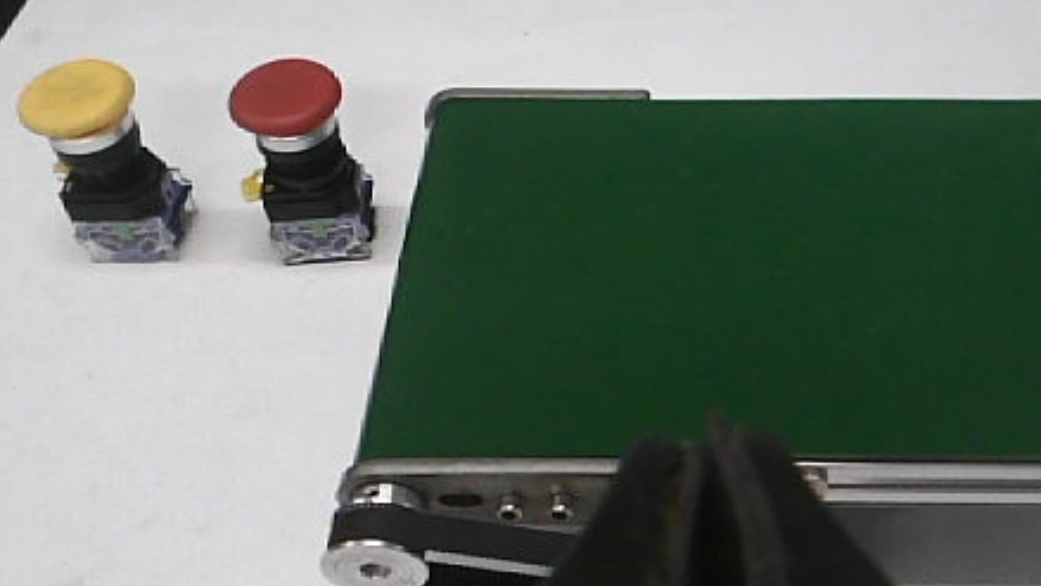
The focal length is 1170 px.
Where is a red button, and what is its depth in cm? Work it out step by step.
Position in the image: (292, 96)
Opposite edges: (231, 98), (340, 98)
Apparent size = 340 - 231 = 109 px
True size ≈ 3.7 cm
Depth = focal length · true size / apparent size = 1170 · 3.7 / 109 = 39.7 cm
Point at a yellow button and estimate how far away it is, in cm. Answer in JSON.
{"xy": [81, 98], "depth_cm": 40.8}
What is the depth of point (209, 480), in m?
0.393
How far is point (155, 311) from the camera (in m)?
0.441
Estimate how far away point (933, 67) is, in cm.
54.4
